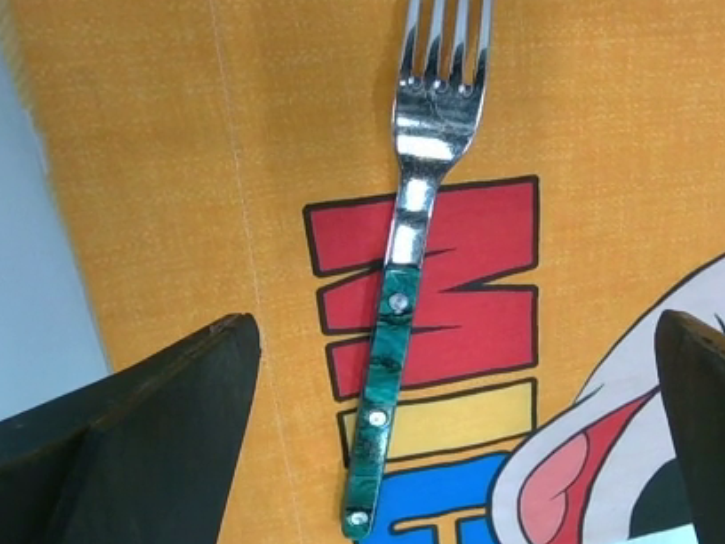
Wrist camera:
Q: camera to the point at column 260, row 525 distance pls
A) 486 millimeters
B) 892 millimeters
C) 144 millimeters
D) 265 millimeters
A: D
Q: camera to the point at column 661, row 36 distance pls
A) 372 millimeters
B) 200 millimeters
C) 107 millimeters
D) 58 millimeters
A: B
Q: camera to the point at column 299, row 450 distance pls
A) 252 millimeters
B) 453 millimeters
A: A
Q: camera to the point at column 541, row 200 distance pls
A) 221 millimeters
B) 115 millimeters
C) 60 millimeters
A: A
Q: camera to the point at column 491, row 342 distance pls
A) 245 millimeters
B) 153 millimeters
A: A
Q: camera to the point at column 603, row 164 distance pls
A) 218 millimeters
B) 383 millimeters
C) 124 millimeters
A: A
